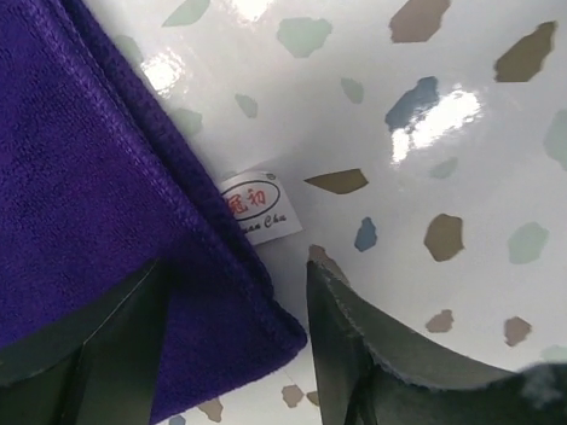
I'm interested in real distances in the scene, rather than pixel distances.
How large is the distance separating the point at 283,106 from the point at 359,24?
31mm

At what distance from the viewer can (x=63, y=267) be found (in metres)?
0.151

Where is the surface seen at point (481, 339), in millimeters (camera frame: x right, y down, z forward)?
(67, 43, 163)

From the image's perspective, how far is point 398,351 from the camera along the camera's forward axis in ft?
0.265

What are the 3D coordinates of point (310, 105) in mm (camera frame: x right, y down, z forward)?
(8, -32, 139)

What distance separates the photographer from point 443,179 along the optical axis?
0.472 feet

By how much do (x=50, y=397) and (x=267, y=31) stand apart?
0.351 ft

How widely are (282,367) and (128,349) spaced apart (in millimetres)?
85

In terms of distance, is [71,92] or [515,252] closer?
[71,92]

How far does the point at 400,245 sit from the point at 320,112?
0.050 m

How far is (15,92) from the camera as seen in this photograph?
13.2 cm

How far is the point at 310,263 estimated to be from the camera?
0.477ft

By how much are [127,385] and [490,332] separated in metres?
0.119

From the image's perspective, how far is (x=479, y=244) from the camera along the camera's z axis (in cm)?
15.0

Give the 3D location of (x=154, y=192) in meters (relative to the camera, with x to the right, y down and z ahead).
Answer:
(-0.039, -0.006, 0.140)

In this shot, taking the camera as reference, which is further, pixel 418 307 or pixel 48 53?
pixel 418 307

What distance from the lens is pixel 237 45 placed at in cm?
13.4

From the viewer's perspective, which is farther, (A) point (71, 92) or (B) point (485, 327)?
(B) point (485, 327)

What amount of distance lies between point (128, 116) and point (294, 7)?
0.057m

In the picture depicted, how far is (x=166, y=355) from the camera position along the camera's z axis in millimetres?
163

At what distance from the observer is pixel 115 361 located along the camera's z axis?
9.1 cm
